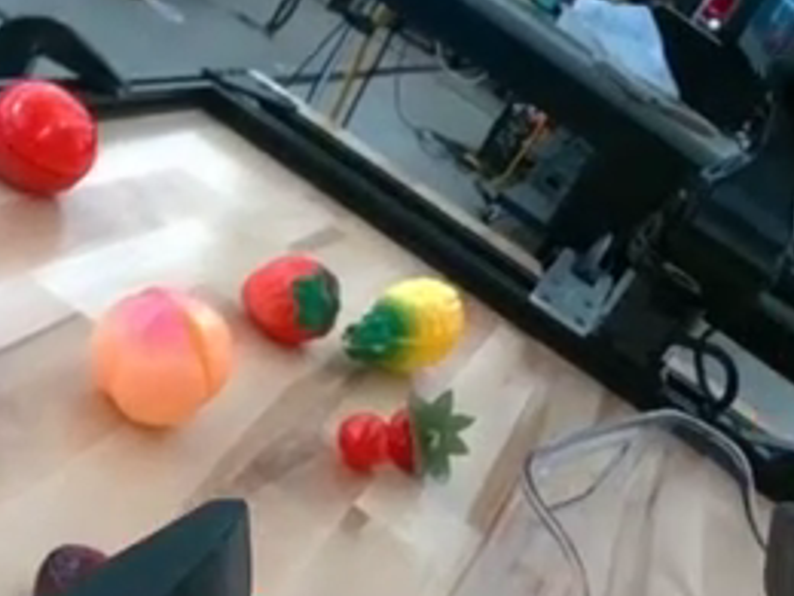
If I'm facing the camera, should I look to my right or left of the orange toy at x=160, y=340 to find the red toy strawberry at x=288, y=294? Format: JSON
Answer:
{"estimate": "left"}
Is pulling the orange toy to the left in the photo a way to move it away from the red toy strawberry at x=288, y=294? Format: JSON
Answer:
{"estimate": "yes"}
